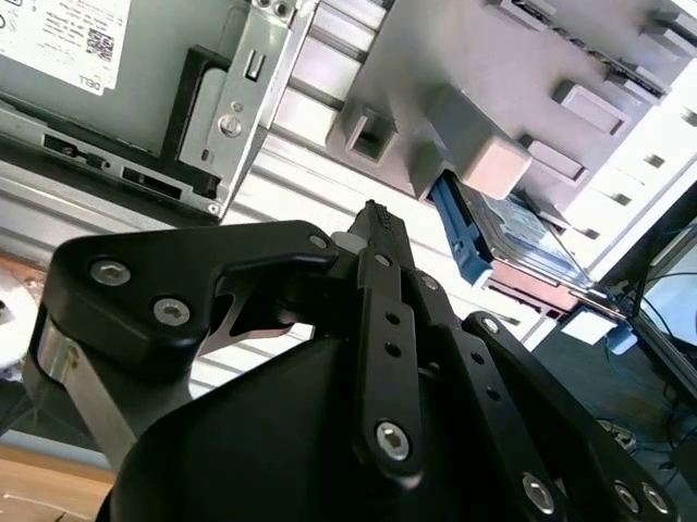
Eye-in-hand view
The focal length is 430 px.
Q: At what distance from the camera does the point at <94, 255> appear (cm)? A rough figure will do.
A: 8 centimetres.
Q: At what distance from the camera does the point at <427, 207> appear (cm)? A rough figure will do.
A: 39 centimetres.
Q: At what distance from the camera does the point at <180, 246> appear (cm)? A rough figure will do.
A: 9 centimetres.
